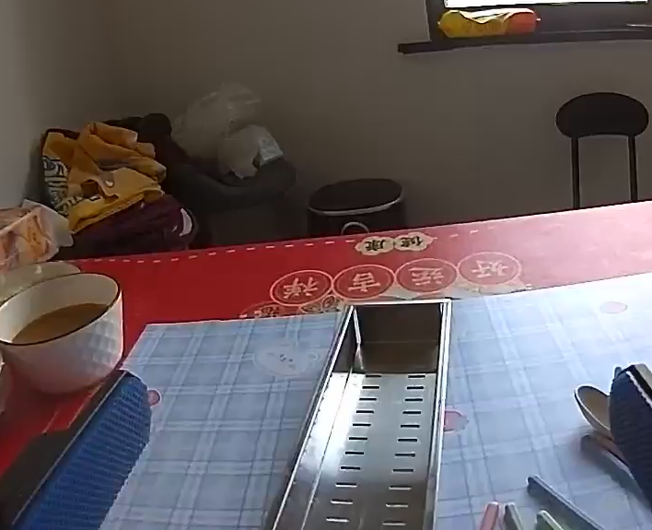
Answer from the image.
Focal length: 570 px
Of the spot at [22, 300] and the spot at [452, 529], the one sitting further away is the spot at [22, 300].
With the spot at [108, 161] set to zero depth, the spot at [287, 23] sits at twenty-four centimetres.
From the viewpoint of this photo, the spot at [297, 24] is one hundred thirty-three centimetres away.
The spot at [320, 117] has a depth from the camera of one hundred forty-two centimetres.
